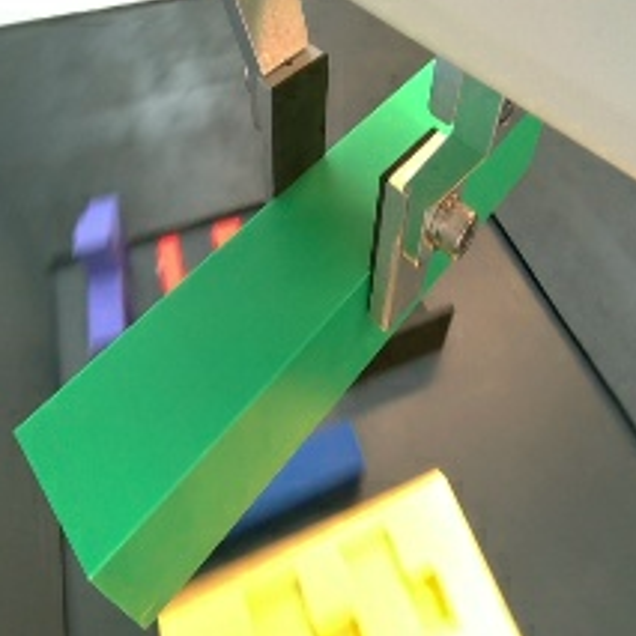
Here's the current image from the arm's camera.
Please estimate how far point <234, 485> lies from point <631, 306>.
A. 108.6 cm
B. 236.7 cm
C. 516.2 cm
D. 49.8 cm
D.
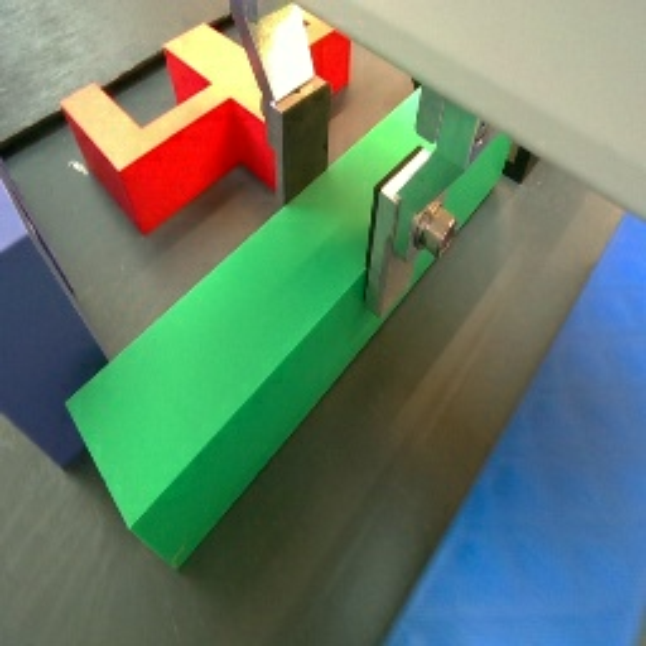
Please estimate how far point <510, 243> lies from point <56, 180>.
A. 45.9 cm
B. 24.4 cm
B.
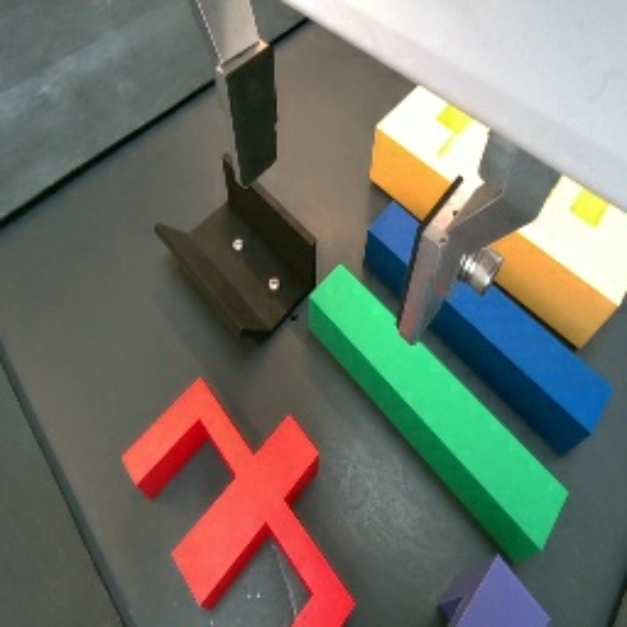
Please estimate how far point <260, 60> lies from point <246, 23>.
1.0 cm.
